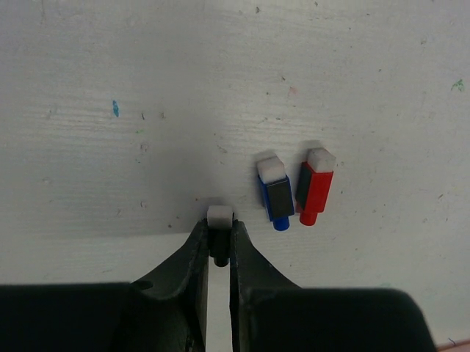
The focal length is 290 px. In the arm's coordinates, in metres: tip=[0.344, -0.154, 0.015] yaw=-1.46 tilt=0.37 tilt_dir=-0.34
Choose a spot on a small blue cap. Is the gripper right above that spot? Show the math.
Small blue cap: at (281, 224)
Going straight down, the gripper lands at: (223, 225)
Gap right in the image ≈ 0.029 m
Gap up in the image ≈ 0.001 m
Image right, in the arm's axes = (cos(yaw), sin(yaw)) = (cos(-1.46), sin(-1.46)) = (0.111, -0.994)
Image up, in the arm's axes = (-sin(yaw), cos(yaw)) = (0.994, 0.111)
Move = gap right * image right + gap up * image up = 0.029 * (0.111, -0.994) + 0.001 * (0.994, 0.111) = (0.004, -0.029) m
Target = tip + move = (0.344, -0.154) + (0.004, -0.029) = (0.348, -0.183) m
Distance to move = sqrt(0.004^2 + (-0.029)^2) = 0.029 m
Lined up (within 0.02 m)? 0.029 >= 0.02, so no
